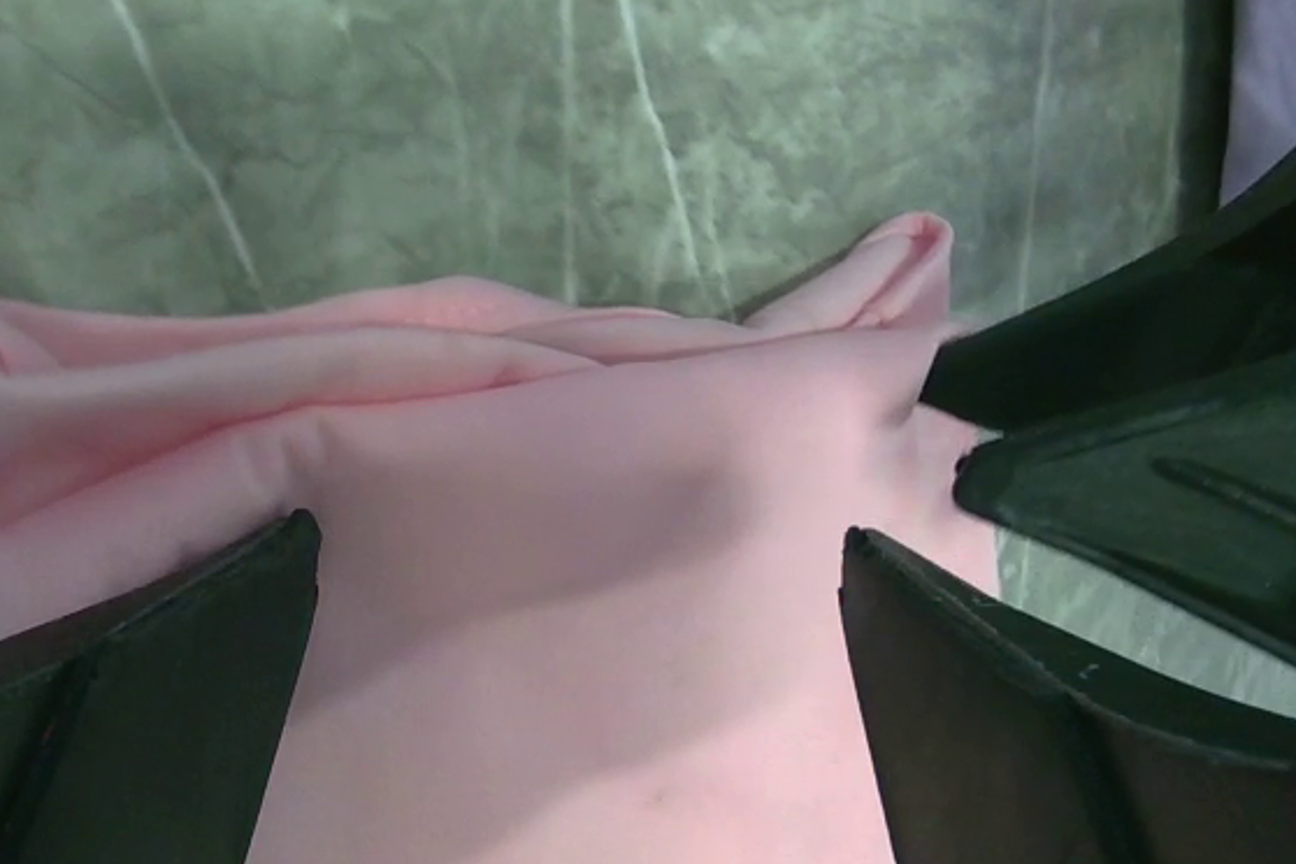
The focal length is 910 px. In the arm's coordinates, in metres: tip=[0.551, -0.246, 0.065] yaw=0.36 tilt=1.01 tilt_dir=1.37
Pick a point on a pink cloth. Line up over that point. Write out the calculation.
Pink cloth: pixel (572, 765)
Where the gripper would land: (510, 526)
Error right in the image ≈ 0.018 m
Error up in the image ≈ -0.052 m
Image right, in the arm's axes = (cos(yaw), sin(yaw)) = (cos(0.36), sin(0.36)) = (0.936, 0.352)
Image up, in the arm's axes = (-sin(yaw), cos(yaw)) = (-0.352, 0.936)
Move = error right × image right + error up × image up = 0.018 × (0.936, 0.352) + (-0.052) × (-0.352, 0.936) = (0.035, -0.042) m
New position = tip + move = (0.551, -0.246) + (0.035, -0.042) = (0.586, -0.288) m
Distance to move = √(0.035² + (-0.042)²) = 0.055 m
Already lined up (within 0.02 m)? 0.055 ≥ 0.02, so no
